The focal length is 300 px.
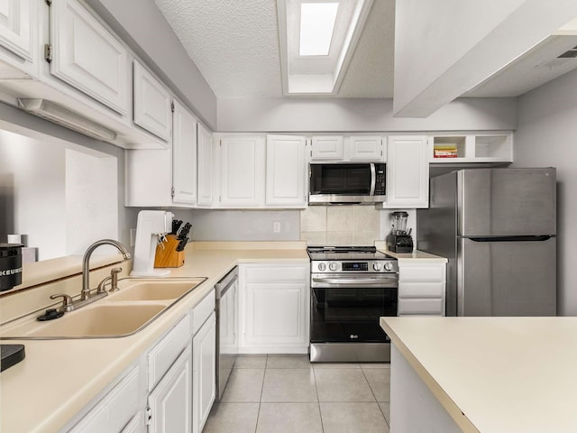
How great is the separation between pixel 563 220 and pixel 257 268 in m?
2.54

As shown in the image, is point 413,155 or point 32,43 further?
point 413,155

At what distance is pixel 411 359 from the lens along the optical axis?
35.5 inches

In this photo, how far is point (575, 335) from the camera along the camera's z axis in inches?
39.4

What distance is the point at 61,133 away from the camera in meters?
1.47

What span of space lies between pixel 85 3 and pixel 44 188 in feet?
3.29

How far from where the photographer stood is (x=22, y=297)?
118cm

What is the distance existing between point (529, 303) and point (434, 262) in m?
0.75

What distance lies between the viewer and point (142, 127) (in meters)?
1.62

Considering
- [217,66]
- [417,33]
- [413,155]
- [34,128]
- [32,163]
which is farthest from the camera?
[413,155]

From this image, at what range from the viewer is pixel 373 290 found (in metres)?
2.67

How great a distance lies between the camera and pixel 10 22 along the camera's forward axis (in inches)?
32.6

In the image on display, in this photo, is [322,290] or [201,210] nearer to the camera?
[322,290]

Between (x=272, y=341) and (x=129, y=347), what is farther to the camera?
(x=272, y=341)

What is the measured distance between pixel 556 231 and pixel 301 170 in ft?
7.24

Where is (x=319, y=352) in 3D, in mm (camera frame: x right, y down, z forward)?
(270, 1177, 2637)

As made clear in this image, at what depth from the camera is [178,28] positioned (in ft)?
6.26

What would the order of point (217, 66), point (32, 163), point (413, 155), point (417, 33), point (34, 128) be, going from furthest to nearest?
point (413, 155) → point (217, 66) → point (32, 163) → point (34, 128) → point (417, 33)

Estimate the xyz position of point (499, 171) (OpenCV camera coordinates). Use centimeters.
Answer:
(166, -35, 239)

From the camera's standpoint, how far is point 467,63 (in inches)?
32.2

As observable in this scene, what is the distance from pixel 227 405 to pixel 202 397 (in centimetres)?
52

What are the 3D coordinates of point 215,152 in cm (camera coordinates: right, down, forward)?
(-72, -63, 302)

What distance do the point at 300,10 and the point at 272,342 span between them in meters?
2.58
